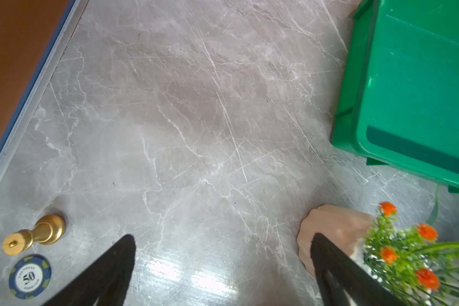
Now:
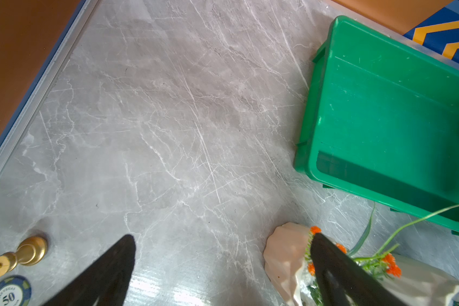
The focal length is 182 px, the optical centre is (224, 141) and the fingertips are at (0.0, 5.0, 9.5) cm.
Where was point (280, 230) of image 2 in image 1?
[316, 212]
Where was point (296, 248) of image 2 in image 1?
[343, 232]
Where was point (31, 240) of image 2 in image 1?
[47, 219]
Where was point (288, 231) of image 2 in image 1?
[327, 213]
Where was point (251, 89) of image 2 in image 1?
[280, 53]
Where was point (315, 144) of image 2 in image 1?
[364, 110]
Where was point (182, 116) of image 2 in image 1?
[202, 86]
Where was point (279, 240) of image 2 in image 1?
[317, 223]
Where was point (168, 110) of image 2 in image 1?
[187, 79]
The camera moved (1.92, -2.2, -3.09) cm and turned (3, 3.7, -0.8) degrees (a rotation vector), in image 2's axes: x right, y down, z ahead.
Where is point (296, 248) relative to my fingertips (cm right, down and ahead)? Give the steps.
Same point in image 1: (343, 232)
Lens distortion: small
Corrected for the turn = (343, 232) rotated by (-3, -3.7, 0.8) degrees = (329, 242)
Disparity in x = 329 - 296 = 33 px
Pixels from centre = 329 - 224 = 105 px
Depth = (focal length * move right - pixels from centre * move ahead) / disparity = (182 * 1.92 - 105 * (-3.09)) / 33 = (349.44 - (-324.45)) / 33 = 673.89 / 33 = 20.4 cm
Right of the camera ~ 8.0 cm
Down from the camera ~ 11.3 cm
Offset = (right, down, depth) - fingertips = (8.0, 11.3, 20.4) - (0.0, 5.0, 9.5) = (8.0, 6.3, 10.9) cm
Between the fingers? no
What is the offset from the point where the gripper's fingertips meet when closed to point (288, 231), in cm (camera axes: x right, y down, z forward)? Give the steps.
Same point in image 1: (327, 213)
Lens distortion: small
Corrected for the turn = (327, 213) rotated by (-3, -3.7, 0.8) degrees = (313, 223)
Disparity in x = 313 - 288 = 25 px
Pixels from centre = 313 - 224 = 89 px
Depth = (focal length * move right - pixels from centre * move ahead) / disparity = (182 * 1.92 - 89 * (-3.09)) / 25 = (349.44 - (-275.01)) / 25 = 624.45 / 25 = 25.0 cm
Right of the camera ~ 8.7 cm
Down from the camera ~ 11.6 cm
Offset = (right, down, depth) - fingertips = (8.7, 11.6, 25.0) - (0.0, 5.0, 9.5) = (8.7, 6.6, 15.5) cm
Between the fingers? no
